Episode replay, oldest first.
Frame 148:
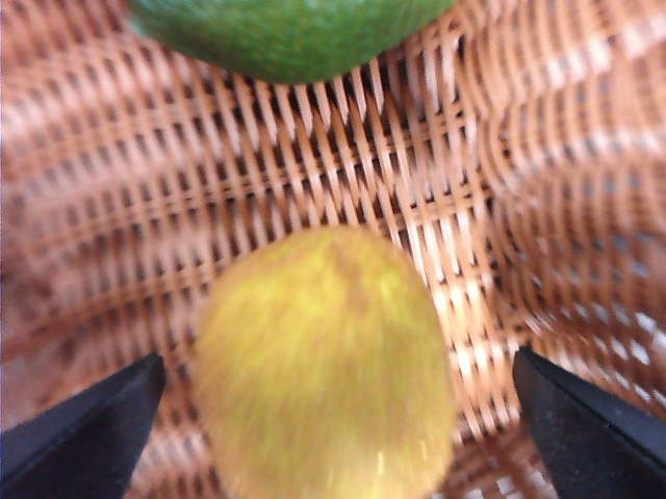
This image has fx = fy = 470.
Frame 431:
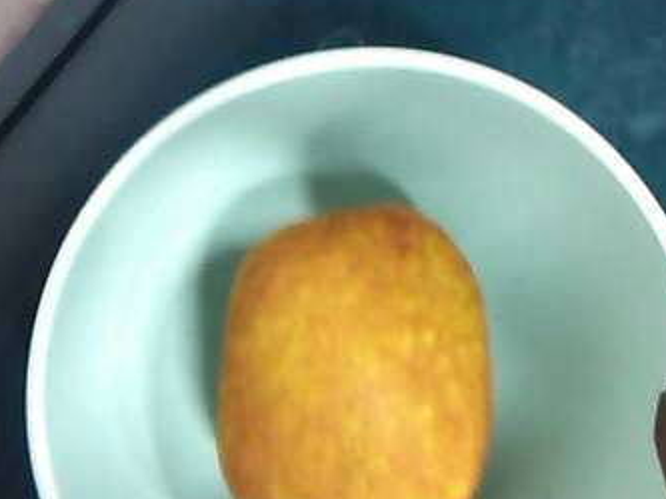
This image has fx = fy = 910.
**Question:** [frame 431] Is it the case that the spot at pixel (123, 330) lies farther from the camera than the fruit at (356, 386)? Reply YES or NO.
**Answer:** YES

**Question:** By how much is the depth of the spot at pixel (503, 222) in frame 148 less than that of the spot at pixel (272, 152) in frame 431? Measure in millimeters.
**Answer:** 70 millimetres

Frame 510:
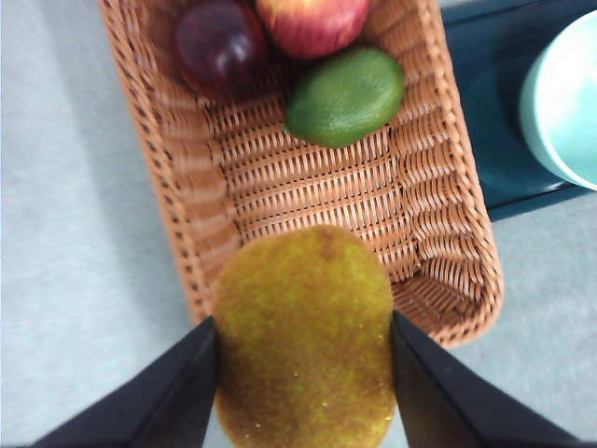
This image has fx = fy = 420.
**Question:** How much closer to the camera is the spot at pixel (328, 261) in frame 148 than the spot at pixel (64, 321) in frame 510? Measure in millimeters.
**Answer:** 225 millimetres

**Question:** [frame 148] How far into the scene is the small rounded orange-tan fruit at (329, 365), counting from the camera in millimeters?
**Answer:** 90 millimetres

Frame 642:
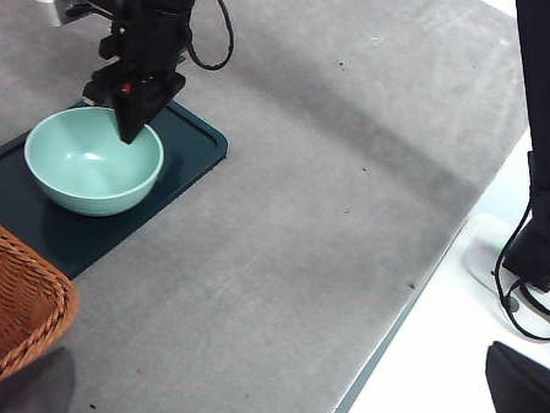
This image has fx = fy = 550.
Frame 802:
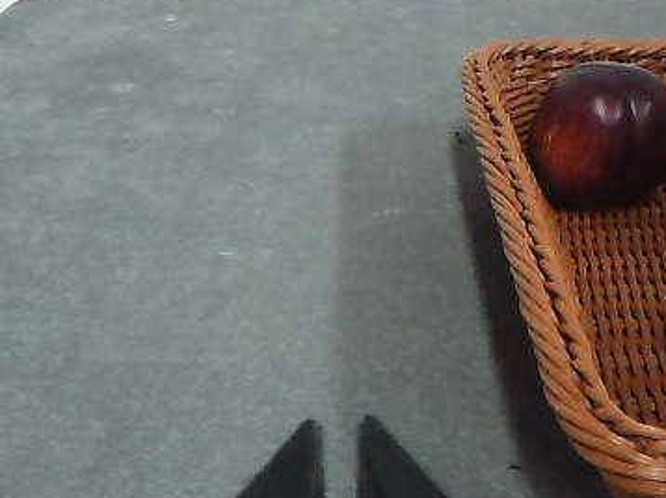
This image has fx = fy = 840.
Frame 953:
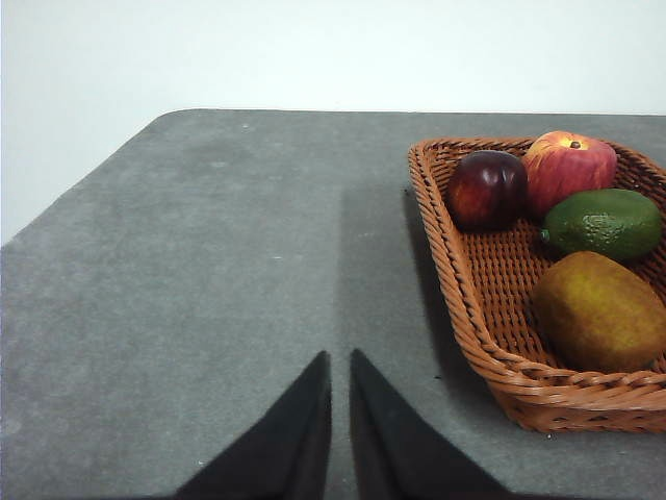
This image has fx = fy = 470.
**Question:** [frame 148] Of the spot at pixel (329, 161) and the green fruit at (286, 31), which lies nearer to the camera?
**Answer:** The green fruit at (286, 31)

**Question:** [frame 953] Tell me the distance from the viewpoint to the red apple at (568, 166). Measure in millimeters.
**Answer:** 357 millimetres

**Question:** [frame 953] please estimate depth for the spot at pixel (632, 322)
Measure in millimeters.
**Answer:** 239 millimetres

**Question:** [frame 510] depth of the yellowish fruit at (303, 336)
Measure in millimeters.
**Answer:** 111 millimetres

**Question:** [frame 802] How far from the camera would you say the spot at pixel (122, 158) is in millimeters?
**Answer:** 458 millimetres

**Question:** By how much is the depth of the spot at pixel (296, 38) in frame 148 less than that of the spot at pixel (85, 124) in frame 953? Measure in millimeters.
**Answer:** 627 millimetres

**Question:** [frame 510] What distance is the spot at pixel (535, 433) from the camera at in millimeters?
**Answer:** 68 millimetres

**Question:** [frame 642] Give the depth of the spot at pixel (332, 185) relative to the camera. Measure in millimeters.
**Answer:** 638 millimetres

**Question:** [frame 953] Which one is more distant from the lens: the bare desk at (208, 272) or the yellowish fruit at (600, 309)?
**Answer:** The bare desk

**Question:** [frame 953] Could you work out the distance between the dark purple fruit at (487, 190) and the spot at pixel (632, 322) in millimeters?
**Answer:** 149 millimetres

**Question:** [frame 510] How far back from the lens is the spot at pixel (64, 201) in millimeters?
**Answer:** 319 millimetres

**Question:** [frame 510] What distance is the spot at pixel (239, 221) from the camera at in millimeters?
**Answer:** 316 millimetres

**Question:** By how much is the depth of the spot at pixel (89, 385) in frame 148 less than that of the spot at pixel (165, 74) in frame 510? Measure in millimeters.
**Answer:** 141 millimetres

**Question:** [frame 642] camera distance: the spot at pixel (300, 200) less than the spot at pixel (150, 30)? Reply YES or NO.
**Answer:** NO

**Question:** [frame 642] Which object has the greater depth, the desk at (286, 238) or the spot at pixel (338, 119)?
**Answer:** The spot at pixel (338, 119)

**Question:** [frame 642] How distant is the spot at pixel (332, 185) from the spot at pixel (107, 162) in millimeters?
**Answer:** 247 millimetres

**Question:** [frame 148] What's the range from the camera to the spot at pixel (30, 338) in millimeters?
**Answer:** 129 millimetres

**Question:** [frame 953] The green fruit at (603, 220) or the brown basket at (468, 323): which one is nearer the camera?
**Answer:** The brown basket

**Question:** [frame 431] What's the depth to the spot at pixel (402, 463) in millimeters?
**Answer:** 173 millimetres

